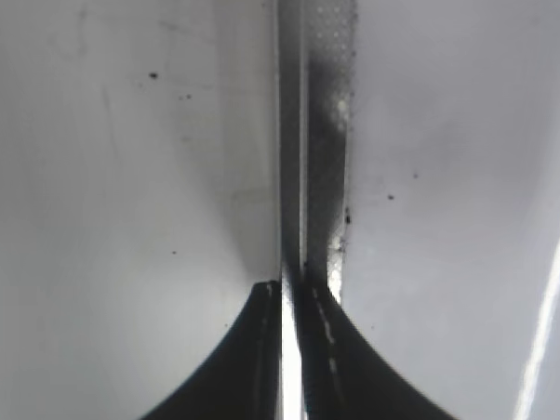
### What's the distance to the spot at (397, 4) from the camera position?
9.8 cm.

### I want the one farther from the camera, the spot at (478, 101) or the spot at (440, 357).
The spot at (440, 357).

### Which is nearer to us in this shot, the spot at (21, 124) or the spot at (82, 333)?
The spot at (21, 124).

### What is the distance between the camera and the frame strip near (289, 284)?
12.6 cm.

